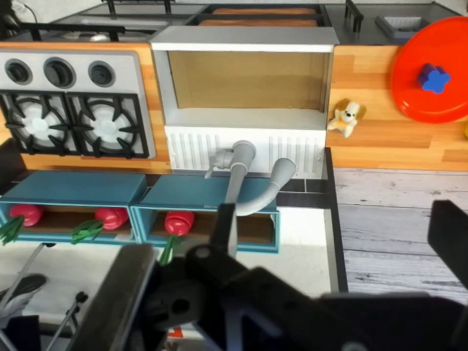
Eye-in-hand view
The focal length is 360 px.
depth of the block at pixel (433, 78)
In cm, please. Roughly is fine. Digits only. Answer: 60
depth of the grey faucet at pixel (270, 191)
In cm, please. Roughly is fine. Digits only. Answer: 62
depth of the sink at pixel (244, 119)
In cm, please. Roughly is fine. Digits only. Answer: 75
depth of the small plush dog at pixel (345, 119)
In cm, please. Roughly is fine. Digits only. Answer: 67
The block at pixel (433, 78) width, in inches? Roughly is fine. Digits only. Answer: 2
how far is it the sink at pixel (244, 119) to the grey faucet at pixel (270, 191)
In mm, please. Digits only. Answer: 206
